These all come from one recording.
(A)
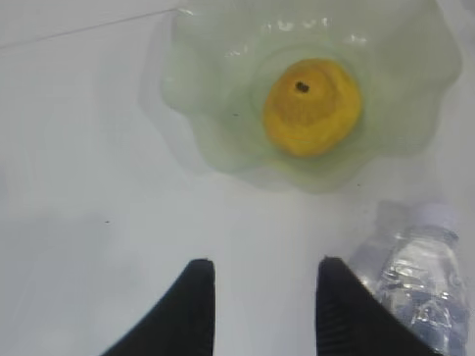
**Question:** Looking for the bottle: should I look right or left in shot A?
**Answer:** right

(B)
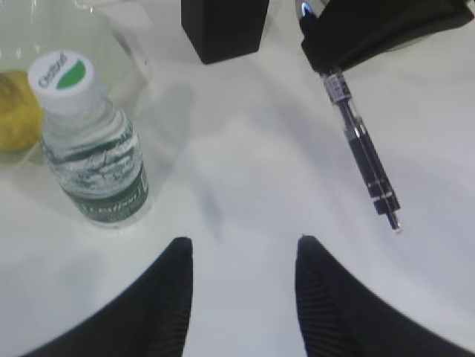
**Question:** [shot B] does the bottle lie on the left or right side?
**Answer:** left

